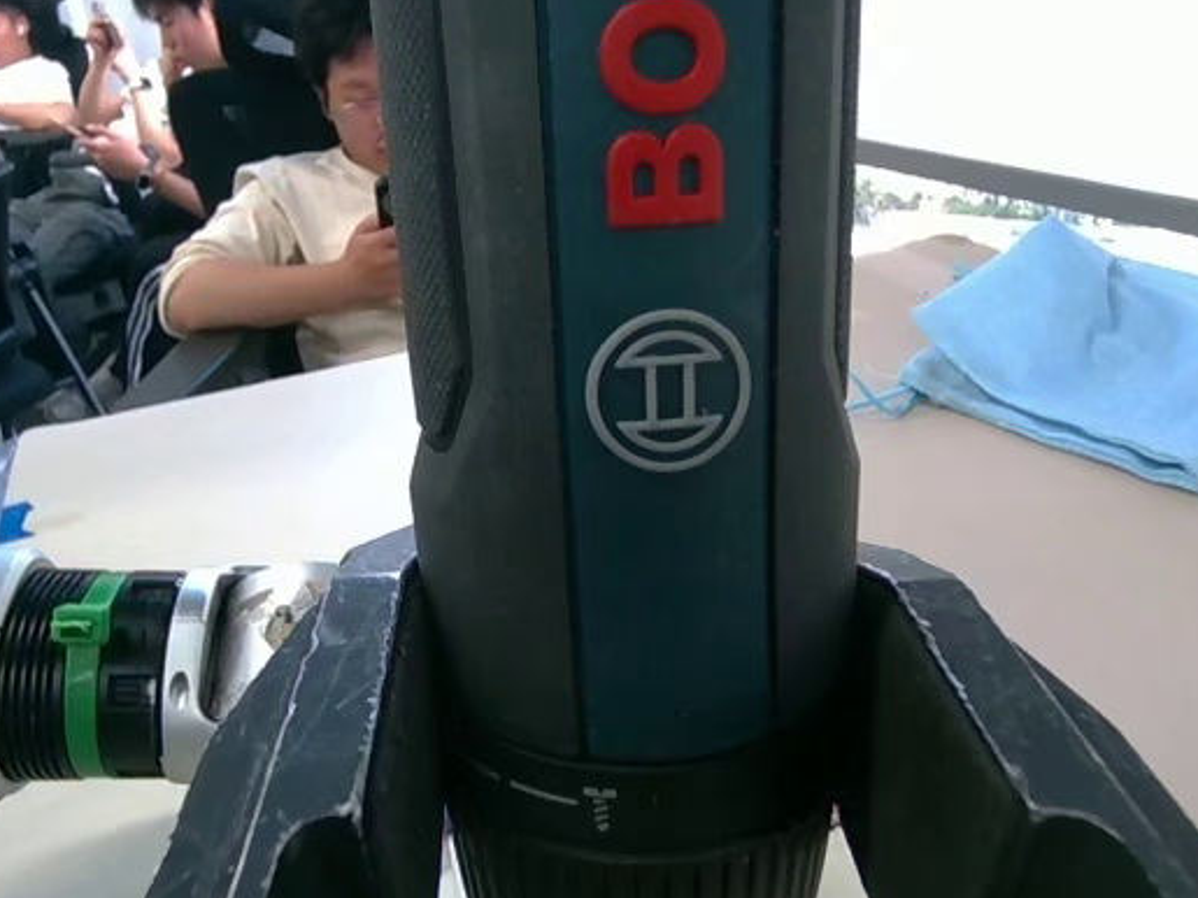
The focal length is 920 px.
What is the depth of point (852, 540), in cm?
7.4
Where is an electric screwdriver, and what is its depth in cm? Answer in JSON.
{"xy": [617, 73], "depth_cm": 5.9}
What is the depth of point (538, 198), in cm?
6.2
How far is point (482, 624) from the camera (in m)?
0.072
